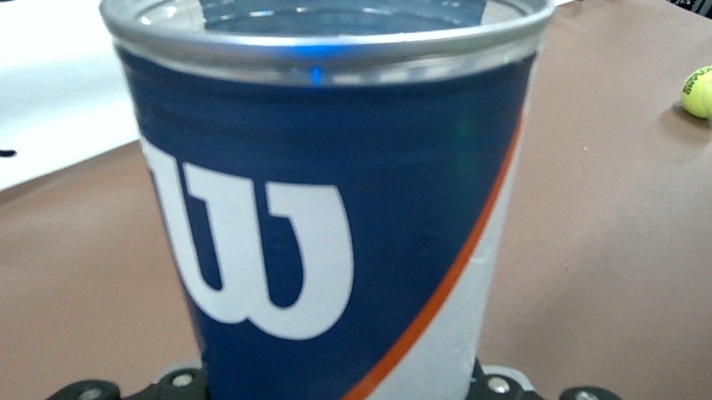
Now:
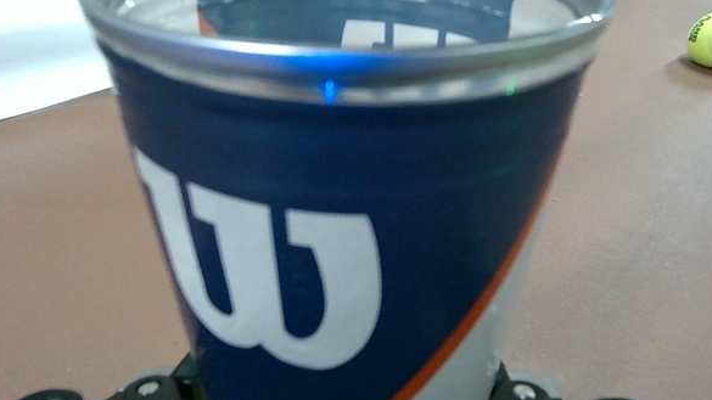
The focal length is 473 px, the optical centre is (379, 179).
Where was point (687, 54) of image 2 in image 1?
[680, 102]
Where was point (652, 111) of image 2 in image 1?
[650, 167]
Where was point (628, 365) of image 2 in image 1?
out of view
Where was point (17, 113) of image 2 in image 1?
[51, 168]
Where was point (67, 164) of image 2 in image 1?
[109, 229]
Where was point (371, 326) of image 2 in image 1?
moved
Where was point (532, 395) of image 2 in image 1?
on the gripper
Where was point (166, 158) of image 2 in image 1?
on the gripper
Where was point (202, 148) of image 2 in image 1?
on the gripper
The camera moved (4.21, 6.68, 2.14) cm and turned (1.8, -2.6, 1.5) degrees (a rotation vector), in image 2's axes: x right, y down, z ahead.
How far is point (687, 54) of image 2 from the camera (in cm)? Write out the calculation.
Same point in image 1: (680, 102)
Lens distortion: small
With the camera's turn undone = (680, 102) rotated by (-1.8, 2.6, -1.5) degrees = (707, 107)
Shift in y = 107 - 54 = 53 px
Pixels from centre = 107 - 179 = -72 px
Depth = (focal length · move down - pixels from centre · move ahead) / shift = (473 · 6.68 - (-72) · 2.14) / 53 = (3159.64 - (-154.08)) / 53 = 3313.72 / 53 = 62.5 cm
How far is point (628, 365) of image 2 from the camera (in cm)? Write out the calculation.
Same point in image 1: out of view, so can't triangulate
Depth ≈ 25.6 cm
